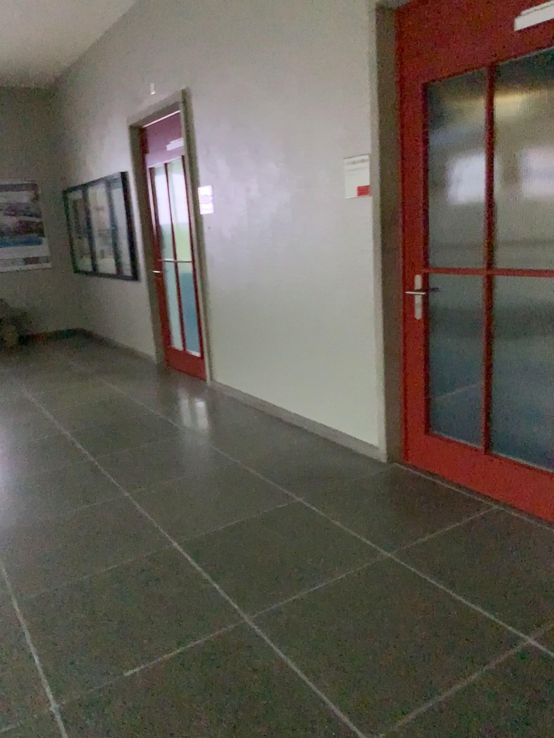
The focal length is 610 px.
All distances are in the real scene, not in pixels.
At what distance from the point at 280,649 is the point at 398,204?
7.13ft

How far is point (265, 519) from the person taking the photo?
9.68ft

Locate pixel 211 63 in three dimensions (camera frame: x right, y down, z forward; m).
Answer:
(-0.49, -2.22, 4.55)

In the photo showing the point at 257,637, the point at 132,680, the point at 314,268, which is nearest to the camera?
the point at 132,680

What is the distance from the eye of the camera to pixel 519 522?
2.74 metres

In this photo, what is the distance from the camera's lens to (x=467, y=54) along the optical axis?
269 centimetres

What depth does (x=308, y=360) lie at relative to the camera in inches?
161

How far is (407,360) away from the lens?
3.27 metres

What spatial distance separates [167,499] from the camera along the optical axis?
3.23 m

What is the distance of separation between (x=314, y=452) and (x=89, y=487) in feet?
4.39

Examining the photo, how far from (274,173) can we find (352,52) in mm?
999

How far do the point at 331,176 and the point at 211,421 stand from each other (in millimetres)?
1954

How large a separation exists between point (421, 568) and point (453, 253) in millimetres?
2425

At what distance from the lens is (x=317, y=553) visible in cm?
261

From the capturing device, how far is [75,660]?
80.8 inches

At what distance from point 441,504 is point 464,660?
3.52 feet

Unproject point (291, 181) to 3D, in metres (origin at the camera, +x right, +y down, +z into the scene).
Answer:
(0.10, -1.14, 3.89)

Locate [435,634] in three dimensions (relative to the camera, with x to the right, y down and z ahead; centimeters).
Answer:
(54, 92, 206)

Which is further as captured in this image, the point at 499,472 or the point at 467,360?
the point at 467,360

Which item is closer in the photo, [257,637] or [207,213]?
[257,637]

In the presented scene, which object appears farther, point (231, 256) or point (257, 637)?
point (231, 256)

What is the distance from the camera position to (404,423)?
336 cm

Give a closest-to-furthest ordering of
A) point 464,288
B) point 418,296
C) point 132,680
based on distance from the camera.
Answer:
point 132,680
point 418,296
point 464,288
